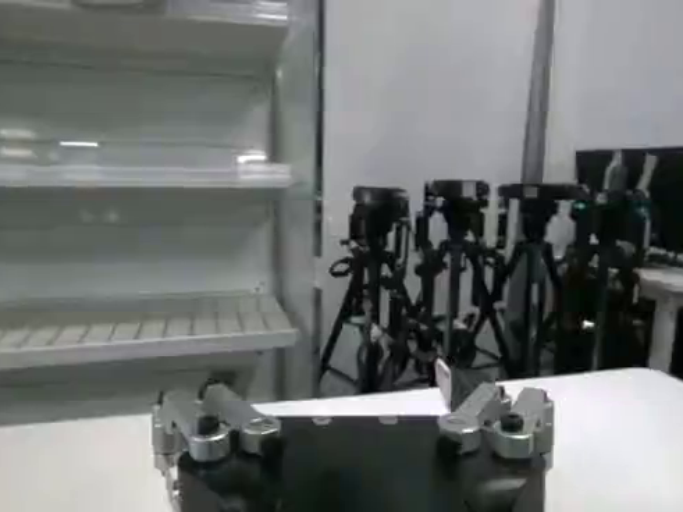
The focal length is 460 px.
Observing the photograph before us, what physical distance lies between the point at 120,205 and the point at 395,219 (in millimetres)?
742

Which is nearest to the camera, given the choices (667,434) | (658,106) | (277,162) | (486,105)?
(667,434)

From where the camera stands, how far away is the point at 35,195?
1.15m

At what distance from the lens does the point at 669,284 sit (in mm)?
1481

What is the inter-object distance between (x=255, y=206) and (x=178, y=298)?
13.42 inches

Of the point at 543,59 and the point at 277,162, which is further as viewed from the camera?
the point at 543,59

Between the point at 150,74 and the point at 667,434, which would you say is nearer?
the point at 667,434

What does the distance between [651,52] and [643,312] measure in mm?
1177

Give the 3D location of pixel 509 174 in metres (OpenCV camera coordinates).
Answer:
(0.660, -0.321, 1.848)

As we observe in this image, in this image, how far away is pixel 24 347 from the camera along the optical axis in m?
0.89

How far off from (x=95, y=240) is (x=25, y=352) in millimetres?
419

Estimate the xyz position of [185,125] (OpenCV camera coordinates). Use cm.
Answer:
(-44.4, -36.9, 128.3)

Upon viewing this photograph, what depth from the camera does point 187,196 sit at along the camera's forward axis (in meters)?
1.28

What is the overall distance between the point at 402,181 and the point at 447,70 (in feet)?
1.42

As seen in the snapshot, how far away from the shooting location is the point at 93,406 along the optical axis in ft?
4.07

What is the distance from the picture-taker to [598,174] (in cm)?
184.6

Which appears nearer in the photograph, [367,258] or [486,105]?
[367,258]

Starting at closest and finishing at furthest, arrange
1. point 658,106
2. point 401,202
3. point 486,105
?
point 401,202, point 486,105, point 658,106

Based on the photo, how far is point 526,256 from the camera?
1.44 m

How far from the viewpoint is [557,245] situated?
1795 millimetres

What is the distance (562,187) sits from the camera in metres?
1.35

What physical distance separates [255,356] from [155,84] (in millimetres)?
826

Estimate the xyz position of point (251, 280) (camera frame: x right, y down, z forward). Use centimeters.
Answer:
(-27.2, 7.3, 136.2)
